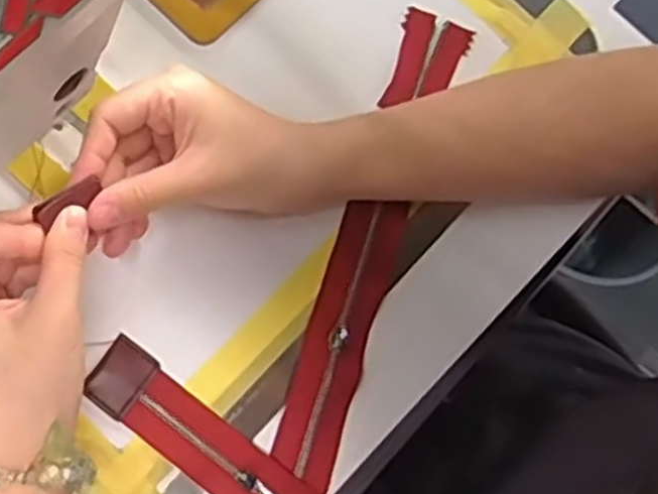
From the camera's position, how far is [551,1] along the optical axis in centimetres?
49.0

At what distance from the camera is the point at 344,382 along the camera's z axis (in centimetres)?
41.4

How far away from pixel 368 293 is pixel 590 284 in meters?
0.789

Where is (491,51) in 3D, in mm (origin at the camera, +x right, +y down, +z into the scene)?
(90, -112, 476)

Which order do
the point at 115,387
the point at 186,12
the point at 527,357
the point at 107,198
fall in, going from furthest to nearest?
the point at 527,357 > the point at 186,12 > the point at 115,387 > the point at 107,198

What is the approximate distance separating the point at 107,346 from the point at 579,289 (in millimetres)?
885

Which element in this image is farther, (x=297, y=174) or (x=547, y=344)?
(x=547, y=344)

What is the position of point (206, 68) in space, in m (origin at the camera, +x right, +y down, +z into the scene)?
(-0.067, -0.098, 0.427)

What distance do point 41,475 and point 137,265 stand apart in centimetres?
12.0

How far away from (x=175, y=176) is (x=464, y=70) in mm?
201

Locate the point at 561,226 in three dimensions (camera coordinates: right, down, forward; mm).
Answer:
(120, -13, 463)

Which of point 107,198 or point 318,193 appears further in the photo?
point 318,193

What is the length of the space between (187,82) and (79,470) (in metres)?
0.175

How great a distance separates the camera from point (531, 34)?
0.484m

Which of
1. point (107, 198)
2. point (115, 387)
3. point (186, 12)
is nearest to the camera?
point (107, 198)

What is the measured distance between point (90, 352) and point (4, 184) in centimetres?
9.6

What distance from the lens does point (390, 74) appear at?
455 millimetres

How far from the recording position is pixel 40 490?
30.6 centimetres

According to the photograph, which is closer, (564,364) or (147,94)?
(147,94)

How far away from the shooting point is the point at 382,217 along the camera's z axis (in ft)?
1.420

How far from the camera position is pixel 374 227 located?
432 millimetres

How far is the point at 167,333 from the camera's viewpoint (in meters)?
0.395

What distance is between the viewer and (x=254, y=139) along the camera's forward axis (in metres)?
0.365
